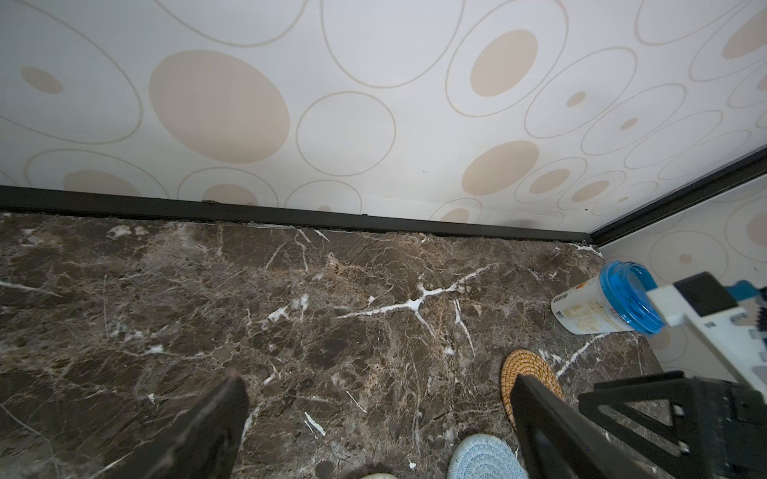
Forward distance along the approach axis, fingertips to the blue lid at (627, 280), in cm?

22.6 cm.

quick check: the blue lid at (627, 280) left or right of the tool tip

Right.

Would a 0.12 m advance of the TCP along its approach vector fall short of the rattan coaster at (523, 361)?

Yes.

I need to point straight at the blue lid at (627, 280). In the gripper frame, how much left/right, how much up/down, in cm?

32.2 cm to the right, 11.4 cm down.

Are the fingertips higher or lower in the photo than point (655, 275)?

Lower.

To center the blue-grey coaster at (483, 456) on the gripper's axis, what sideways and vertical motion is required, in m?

0.110 m to the right, 0.233 m down.

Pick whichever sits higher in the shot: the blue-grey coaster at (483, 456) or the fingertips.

The fingertips.

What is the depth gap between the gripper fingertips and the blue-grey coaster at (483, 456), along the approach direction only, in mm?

94 mm.

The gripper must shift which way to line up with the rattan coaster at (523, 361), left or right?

Right.

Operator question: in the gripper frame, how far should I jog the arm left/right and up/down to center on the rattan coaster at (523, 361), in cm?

19.5 cm to the right, 21.5 cm down.

